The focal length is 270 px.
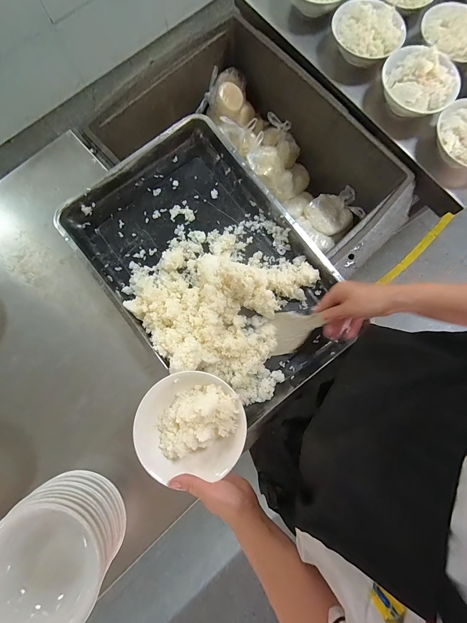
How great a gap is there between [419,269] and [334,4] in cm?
125.8

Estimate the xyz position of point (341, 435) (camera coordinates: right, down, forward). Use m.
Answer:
(0.116, 0.132, 0.286)

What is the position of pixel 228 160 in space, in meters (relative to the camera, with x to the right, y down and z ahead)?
(-0.011, -0.336, 0.593)

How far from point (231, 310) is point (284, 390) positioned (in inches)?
7.57

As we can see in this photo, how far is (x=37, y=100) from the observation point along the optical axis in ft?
4.770

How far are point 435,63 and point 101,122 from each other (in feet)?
2.574

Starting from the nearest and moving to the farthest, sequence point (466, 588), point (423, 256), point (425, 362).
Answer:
point (466, 588)
point (425, 362)
point (423, 256)

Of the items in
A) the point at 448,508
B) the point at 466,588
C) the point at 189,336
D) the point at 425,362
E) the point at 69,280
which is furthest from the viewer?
the point at 69,280

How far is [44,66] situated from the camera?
54.86 inches

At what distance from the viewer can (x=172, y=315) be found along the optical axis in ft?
1.734

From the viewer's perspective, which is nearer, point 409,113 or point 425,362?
point 425,362

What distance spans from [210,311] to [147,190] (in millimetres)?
327

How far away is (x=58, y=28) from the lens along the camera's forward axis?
4.338 ft

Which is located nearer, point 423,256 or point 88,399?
point 88,399

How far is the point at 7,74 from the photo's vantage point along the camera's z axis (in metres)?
1.342

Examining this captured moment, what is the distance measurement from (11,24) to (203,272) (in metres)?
1.758

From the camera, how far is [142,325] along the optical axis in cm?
53.8

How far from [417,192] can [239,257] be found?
50.8 cm

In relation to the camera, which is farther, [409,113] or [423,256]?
[423,256]

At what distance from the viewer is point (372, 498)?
0.224m

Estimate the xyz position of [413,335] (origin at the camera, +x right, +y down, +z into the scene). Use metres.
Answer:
(0.203, 0.027, 0.302)

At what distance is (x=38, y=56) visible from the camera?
1.361 m

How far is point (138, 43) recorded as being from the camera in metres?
1.495
